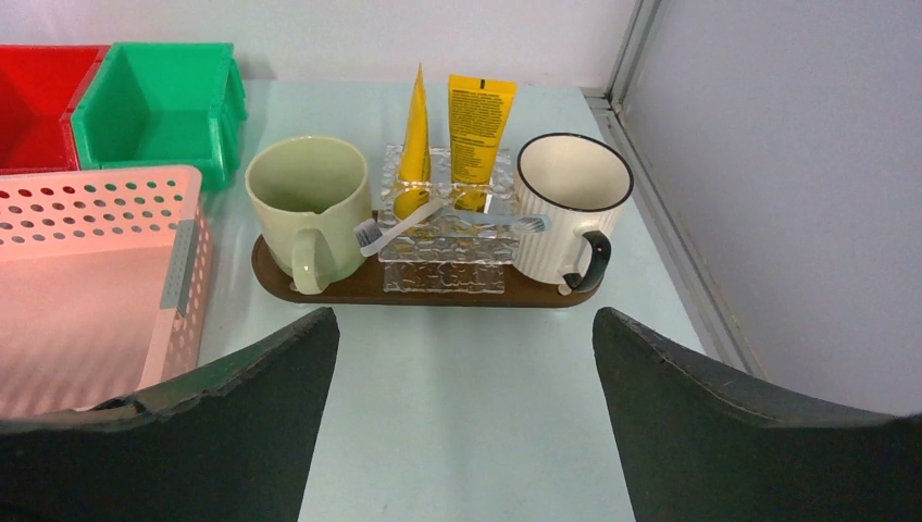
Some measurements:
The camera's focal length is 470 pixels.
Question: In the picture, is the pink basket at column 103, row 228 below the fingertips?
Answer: Nope.

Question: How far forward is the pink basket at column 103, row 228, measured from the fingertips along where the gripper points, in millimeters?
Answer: Roughly 195 mm.

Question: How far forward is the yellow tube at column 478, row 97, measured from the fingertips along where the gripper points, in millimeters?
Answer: Roughly 208 mm.

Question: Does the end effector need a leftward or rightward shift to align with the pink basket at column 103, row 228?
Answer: Left.

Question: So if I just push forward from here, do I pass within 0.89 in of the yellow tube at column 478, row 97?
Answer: Nope.

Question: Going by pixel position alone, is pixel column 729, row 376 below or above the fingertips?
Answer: Below.

